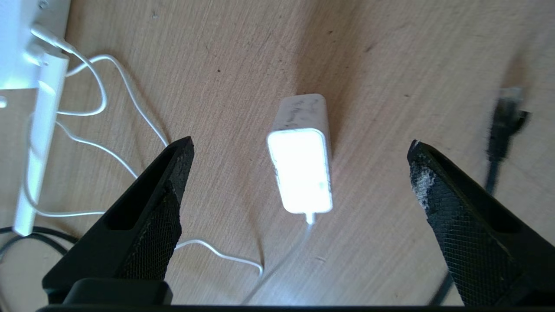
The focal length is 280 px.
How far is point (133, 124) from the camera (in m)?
0.230
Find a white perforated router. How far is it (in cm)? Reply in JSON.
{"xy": [299, 134], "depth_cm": 13.7}
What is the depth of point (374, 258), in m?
0.214
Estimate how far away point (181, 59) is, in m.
0.206
